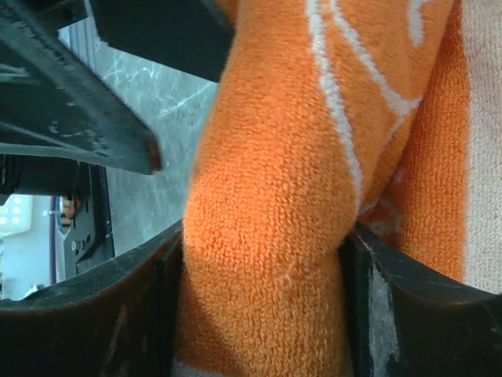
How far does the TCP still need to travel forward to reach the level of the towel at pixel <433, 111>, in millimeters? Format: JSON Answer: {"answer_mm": 31}
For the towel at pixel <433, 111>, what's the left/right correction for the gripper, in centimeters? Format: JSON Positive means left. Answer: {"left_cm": -6.2}
